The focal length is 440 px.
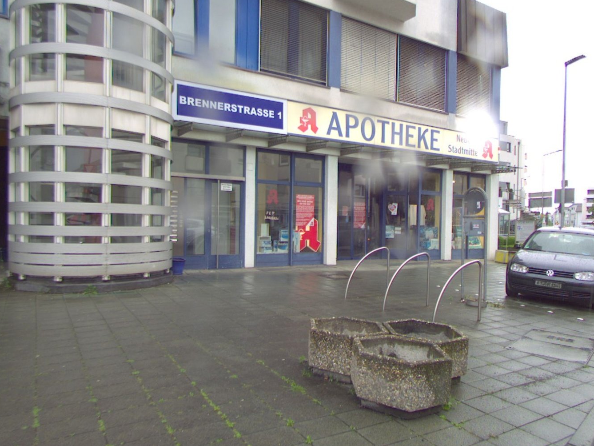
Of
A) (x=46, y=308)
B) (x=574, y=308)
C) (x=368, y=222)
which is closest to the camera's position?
(x=46, y=308)

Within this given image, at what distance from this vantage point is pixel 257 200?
11.5 metres

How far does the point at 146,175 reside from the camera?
802 cm

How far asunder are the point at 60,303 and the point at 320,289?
4362mm

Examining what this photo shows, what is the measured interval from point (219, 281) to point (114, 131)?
345cm

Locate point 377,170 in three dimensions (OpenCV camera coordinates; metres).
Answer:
(2.79, -1.74, 15.22)

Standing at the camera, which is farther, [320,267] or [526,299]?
[320,267]

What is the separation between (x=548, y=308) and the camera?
768cm

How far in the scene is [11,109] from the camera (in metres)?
7.96

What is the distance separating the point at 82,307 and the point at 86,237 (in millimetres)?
2536

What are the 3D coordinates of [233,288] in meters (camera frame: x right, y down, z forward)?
(-1.19, 1.18, 8.32)

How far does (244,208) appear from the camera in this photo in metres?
11.4

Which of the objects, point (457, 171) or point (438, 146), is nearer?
point (438, 146)

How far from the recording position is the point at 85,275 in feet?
24.6

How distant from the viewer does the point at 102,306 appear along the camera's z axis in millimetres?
7122

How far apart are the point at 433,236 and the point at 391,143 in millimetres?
3883

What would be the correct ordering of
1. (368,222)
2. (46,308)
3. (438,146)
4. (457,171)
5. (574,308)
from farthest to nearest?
1. (368,222)
2. (457,171)
3. (438,146)
4. (574,308)
5. (46,308)

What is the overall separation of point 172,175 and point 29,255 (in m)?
3.29

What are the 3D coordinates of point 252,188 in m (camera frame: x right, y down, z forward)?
(-1.15, -0.87, 11.47)

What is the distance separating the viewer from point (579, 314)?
7.38m

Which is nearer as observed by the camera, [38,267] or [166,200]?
[38,267]

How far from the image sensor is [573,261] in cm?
793

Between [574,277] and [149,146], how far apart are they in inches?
314
